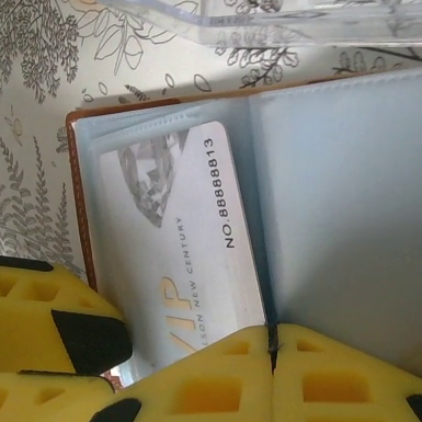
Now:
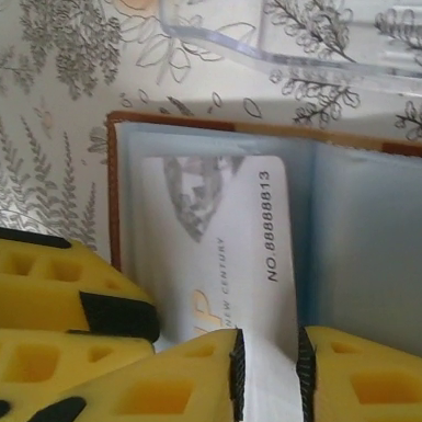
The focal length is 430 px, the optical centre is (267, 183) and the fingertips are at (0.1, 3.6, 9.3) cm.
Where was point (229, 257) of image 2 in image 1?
[188, 234]
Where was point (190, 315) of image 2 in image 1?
[161, 305]
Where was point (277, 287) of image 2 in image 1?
[236, 253]
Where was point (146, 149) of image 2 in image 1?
[103, 143]
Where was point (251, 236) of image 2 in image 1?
[205, 207]
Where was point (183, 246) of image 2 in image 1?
[146, 234]
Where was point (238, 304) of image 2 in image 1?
[203, 281]
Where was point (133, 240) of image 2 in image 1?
[101, 238]
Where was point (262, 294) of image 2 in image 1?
[223, 264]
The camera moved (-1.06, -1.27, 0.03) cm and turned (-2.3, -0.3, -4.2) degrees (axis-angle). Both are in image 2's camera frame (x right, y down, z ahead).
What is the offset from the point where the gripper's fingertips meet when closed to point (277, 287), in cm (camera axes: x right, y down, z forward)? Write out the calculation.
Same point in image 1: (236, 253)
Lens distortion: small
Corrected for the turn = (236, 253) rotated by (2.3, 0.3, 4.2) degrees = (234, 233)
Disparity in y = 233 - 287 = -54 px
Pixels from centre = 233 - 183 = 50 px
Depth = (focal length * move down - pixels from centre * move ahead) / disparity = (430 * (-1.27) - 50 * 0.03) / (-54) = (-546.1 - 1.5) / (-54) = -547.6 / (-54) = 10.1 cm
Right of the camera = (x - centre x) * depth / focal length = (277 - 267) * 10.1 / 430 = 0.2 cm
Down from the camera = (y - centre y) * depth / focal length = (287 - 183) * 10.1 / 430 = 2.4 cm
Offset = (right, down, depth) - fingertips = (0.2, 2.4, 10.1) - (0.1, 3.6, 9.3) = (0.1, -1.2, 0.8) cm
Between the fingers? maybe
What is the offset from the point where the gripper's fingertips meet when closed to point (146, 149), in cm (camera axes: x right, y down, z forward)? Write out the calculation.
Same point in image 1: (103, 143)
Lens distortion: small
Corrected for the turn = (103, 143) rotated by (2.3, 0.3, 4.2) degrees = (109, 114)
Disparity in x = 109 - 146 = -37 px
Pixels from centre = 109 - 267 = -158 px
Depth = (focal length * move right - pixels from centre * move ahead) / disparity = (430 * (-1.06) - (-158) * 0.03) / (-37) = (-455.8 - (-4.74)) / (-37) = -451.06 / (-37) = 12.2 cm
Right of the camera = (x - centre x) * depth / focal length = (146 - 267) * 12.2 / 430 = -3.4 cm
Down from the camera = (y - centre y) * depth / focal length = (149 - 183) * 12.2 / 430 = -1.0 cm
Offset = (right, down, depth) - fingertips = (-3.4, -1.0, 12.2) - (0.1, 3.6, 9.3) = (-3.5, -4.6, 2.9) cm
Between the fingers? no
